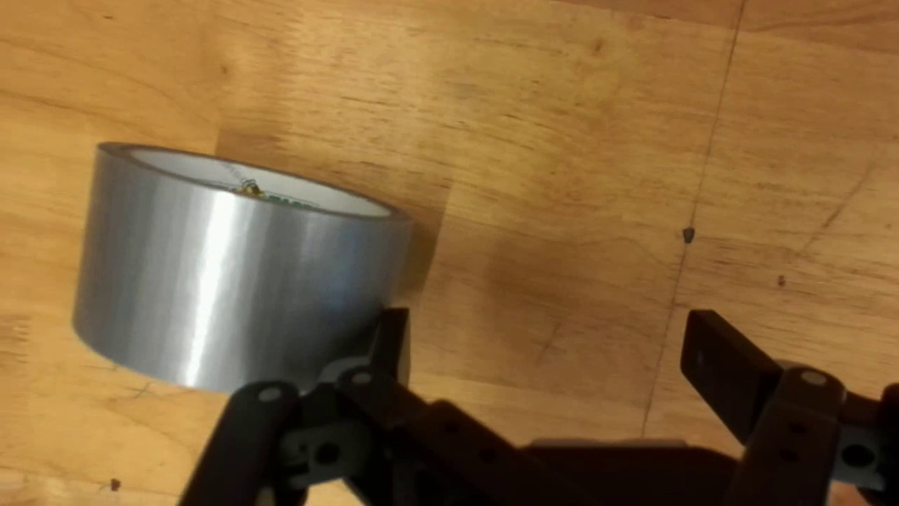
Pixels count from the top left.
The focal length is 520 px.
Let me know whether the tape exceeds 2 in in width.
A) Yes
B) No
A
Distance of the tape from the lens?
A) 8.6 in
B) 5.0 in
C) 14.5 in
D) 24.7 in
B
